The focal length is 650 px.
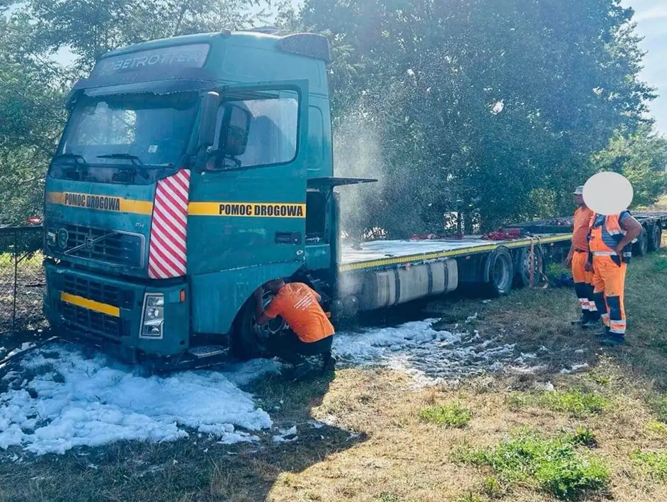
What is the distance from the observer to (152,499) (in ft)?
13.1

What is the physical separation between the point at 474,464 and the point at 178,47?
4.26 metres

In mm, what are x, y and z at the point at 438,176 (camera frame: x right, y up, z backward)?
(2838, 2003, -17615)

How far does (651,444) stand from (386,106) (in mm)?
12168

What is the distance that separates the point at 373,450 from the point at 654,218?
17489 millimetres

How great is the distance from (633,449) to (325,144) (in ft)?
12.8

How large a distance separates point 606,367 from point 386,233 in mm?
9308

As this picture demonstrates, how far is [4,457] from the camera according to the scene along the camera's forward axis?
14.8 feet

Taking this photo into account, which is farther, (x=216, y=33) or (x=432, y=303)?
(x=432, y=303)

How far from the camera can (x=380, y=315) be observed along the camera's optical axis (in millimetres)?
9820

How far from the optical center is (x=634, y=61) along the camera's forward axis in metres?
24.4

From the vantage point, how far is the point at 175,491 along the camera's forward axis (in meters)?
4.11

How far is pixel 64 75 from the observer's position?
33.8 feet

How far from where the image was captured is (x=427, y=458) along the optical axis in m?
4.71

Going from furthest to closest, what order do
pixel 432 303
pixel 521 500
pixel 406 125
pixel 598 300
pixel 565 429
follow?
pixel 406 125, pixel 432 303, pixel 598 300, pixel 565 429, pixel 521 500

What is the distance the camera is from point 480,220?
19.6 m

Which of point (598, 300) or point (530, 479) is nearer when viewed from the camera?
point (530, 479)

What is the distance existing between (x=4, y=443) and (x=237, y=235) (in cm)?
240

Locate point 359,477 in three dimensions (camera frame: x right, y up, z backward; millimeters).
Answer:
(169, -1500, -4383)

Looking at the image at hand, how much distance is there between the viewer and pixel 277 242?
6112 mm

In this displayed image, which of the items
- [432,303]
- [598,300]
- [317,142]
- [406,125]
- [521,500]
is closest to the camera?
[521,500]

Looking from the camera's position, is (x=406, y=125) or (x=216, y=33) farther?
(x=406, y=125)

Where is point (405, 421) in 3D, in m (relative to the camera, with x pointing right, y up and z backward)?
(0.60, -1.41, -5.48)
